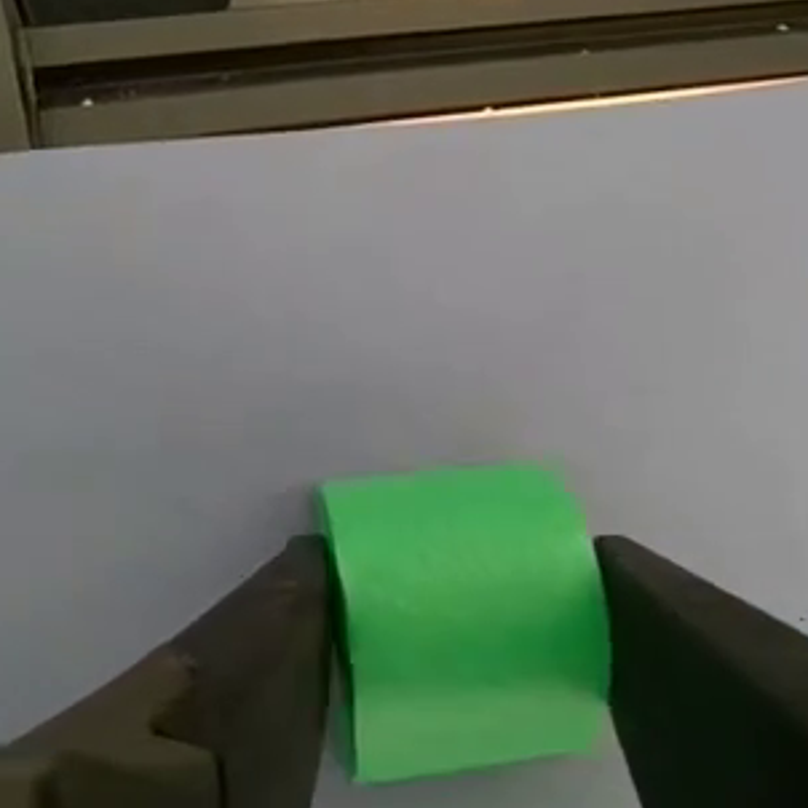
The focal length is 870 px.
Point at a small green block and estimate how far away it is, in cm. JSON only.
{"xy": [458, 616], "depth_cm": 9.5}
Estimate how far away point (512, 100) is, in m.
0.133
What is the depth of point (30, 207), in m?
0.118
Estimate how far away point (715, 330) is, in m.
0.133
